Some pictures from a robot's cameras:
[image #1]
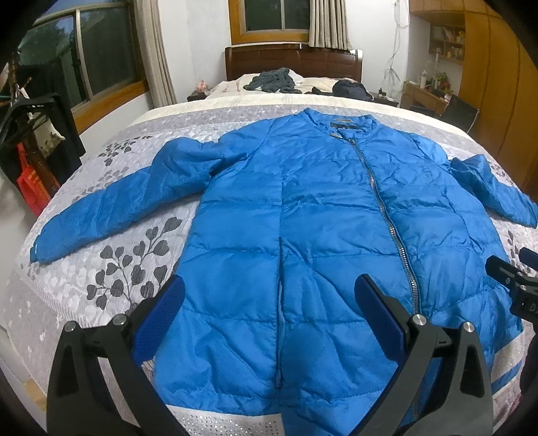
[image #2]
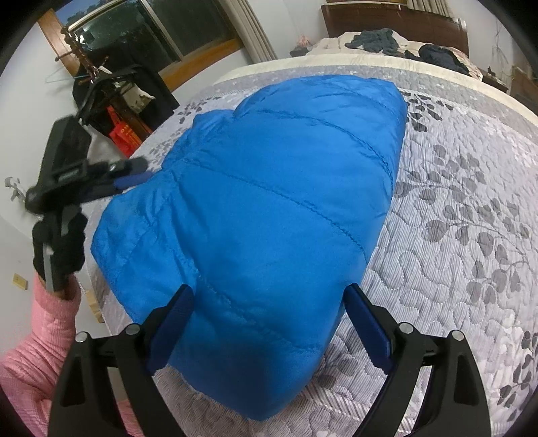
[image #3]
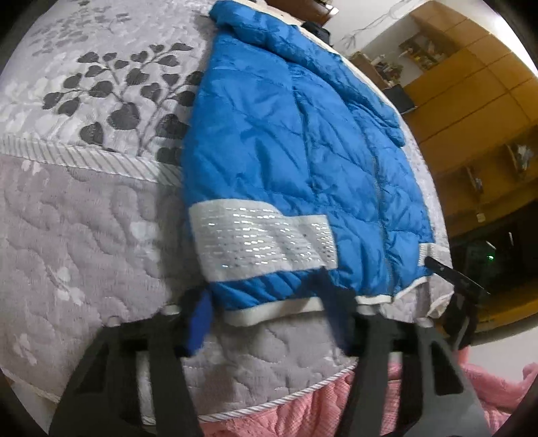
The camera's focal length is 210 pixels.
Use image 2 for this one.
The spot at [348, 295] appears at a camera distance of 10.6 centimeters.
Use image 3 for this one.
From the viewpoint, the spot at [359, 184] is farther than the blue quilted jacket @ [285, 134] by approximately 4.8 centimeters.
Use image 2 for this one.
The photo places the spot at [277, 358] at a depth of 9.8 centimeters.
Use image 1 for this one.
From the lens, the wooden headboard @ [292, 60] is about 209.1 centimeters away.
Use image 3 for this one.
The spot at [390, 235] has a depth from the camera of 22.8 centimeters.
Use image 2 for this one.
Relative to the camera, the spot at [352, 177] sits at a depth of 12.6 centimeters.
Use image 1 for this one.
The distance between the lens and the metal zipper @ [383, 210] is 21.9 centimeters.
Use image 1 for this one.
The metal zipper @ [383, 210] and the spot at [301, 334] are 17.0 centimeters apart.
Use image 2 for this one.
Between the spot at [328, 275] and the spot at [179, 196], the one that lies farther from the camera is the spot at [179, 196].
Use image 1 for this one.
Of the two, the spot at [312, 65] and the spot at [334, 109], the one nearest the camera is the spot at [334, 109].
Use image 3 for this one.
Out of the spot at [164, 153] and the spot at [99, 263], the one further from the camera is the spot at [164, 153].
